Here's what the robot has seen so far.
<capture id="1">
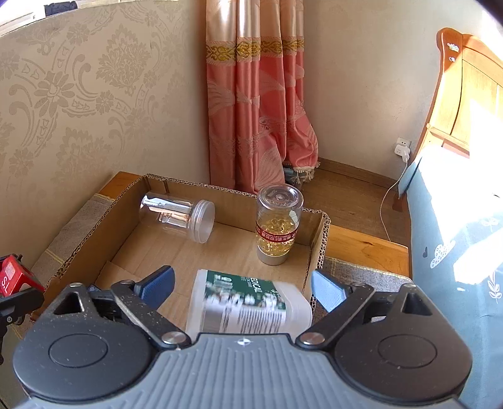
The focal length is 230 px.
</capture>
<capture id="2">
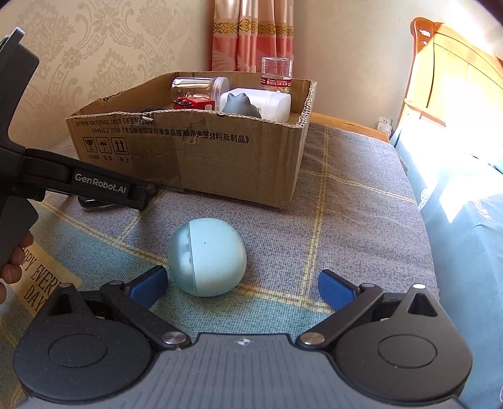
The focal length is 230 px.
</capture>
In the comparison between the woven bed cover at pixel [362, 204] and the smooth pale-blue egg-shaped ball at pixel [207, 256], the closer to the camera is the smooth pale-blue egg-shaped ball.
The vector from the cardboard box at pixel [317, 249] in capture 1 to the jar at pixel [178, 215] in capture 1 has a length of 17 cm.
